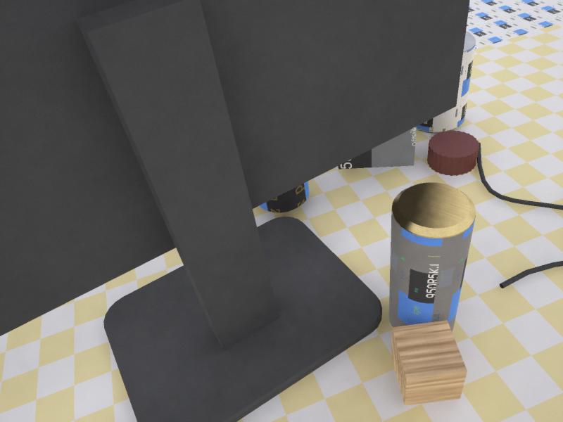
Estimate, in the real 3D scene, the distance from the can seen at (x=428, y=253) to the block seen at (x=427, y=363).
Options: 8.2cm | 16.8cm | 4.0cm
8.2cm

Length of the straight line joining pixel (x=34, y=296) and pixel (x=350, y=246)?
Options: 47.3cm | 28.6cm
28.6cm

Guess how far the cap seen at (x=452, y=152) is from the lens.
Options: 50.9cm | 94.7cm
50.9cm

